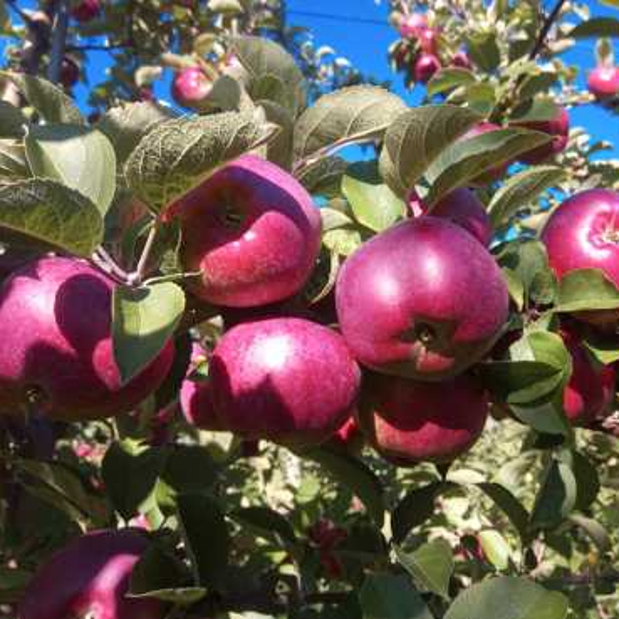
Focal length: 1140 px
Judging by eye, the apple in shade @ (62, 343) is 47.9 cm from the camera.
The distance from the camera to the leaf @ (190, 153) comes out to 46.1 cm.
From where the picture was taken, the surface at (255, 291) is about 51.0 cm away.
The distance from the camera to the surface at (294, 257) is 50.8 cm.
